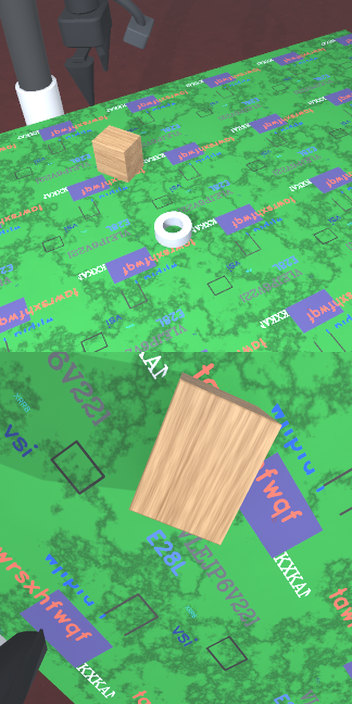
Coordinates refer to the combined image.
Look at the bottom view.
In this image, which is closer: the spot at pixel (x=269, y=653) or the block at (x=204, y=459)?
block at (x=204, y=459)
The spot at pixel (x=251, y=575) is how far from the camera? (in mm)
290
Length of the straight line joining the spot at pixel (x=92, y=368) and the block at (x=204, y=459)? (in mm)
103
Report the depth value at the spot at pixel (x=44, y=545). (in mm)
285
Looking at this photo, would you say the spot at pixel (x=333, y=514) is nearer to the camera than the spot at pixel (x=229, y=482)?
no
